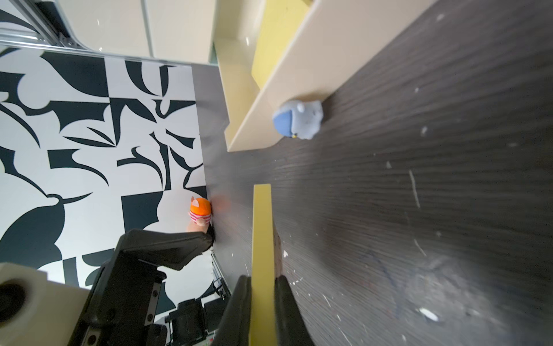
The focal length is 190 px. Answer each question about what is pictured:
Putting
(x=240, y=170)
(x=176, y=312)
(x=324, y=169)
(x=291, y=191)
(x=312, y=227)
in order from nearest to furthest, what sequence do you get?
(x=324, y=169) → (x=312, y=227) → (x=291, y=191) → (x=240, y=170) → (x=176, y=312)

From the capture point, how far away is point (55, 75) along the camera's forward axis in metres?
0.619

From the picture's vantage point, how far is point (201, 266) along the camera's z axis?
0.810m

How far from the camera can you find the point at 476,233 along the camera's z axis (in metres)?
0.075

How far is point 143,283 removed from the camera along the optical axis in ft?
0.631

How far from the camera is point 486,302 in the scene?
74mm

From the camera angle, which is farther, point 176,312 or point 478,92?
point 176,312

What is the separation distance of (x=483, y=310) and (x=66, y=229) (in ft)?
2.999

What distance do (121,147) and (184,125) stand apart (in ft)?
0.749

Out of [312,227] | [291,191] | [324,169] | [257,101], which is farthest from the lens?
[291,191]

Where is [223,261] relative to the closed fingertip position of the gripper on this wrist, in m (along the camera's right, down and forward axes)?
(-0.134, 0.201, 0.508)

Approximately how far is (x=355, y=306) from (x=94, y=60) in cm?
95.3

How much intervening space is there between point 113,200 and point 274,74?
795 millimetres

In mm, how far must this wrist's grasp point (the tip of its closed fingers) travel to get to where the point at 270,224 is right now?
28

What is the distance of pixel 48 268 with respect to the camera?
23.58 inches

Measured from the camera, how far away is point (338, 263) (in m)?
0.144

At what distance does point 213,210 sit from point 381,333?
2.105 feet

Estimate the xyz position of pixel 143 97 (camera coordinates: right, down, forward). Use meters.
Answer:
(-0.459, -0.269, 0.723)

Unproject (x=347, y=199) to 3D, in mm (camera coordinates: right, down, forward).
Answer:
(55, 16, 131)

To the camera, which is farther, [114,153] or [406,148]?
[114,153]

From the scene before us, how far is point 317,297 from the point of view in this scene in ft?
0.567

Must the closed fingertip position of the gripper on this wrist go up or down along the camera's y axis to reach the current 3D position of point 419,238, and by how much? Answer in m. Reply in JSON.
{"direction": "up", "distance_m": 0.022}

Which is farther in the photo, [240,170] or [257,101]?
[240,170]

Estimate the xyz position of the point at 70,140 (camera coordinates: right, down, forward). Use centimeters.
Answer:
(-63.9, -10.3, 63.0)

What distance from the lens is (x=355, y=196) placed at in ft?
0.411

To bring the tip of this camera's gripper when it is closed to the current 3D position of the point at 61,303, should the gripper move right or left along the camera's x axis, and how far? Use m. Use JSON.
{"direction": "left", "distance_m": 0.147}

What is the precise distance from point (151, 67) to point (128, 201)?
0.476m
